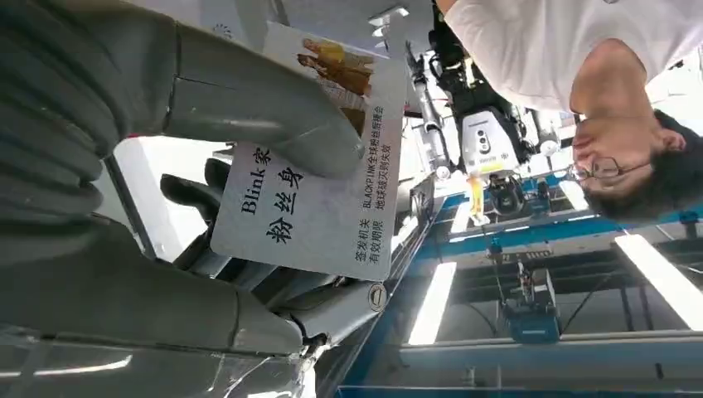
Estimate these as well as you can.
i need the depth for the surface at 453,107 202.1 cm.
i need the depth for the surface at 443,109 222.2 cm.
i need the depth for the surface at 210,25 140.2 cm.
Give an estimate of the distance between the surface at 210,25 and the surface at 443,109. 139.7 cm.
